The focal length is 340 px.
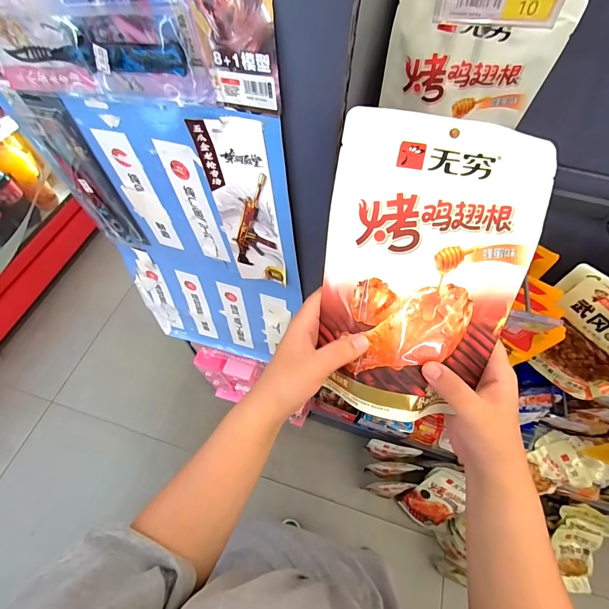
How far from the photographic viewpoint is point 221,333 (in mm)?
742

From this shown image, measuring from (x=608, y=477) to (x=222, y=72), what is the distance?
1.377m

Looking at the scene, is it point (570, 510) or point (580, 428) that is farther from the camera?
point (570, 510)

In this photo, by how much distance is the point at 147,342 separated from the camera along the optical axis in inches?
67.85

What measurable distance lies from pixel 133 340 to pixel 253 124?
1.605 meters

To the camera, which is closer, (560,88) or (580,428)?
(560,88)

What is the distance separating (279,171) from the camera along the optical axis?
34.8 centimetres

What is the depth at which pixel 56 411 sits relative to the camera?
129.6 centimetres

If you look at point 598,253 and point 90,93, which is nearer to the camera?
point 90,93

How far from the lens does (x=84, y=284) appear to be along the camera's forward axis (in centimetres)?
157.4

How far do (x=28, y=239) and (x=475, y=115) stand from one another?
1690mm

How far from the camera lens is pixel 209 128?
0.330 metres

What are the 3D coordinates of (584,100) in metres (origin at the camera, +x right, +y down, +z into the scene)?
(0.415, -0.303, 0.500)

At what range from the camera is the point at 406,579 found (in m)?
1.077

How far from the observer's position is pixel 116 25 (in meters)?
0.289

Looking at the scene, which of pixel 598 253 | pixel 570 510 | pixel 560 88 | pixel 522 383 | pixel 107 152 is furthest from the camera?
pixel 570 510

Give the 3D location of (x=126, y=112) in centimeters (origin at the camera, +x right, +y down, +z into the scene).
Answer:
(-19.6, -21.2, 37.2)

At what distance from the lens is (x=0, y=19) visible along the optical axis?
0.323 meters

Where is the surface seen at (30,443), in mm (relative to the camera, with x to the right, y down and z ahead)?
(-994, 507, 1226)

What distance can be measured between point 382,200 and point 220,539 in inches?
13.24

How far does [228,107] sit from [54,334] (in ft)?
5.126

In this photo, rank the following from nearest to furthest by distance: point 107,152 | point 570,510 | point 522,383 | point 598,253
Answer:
point 107,152
point 598,253
point 522,383
point 570,510

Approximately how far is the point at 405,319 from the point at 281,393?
4.80 inches
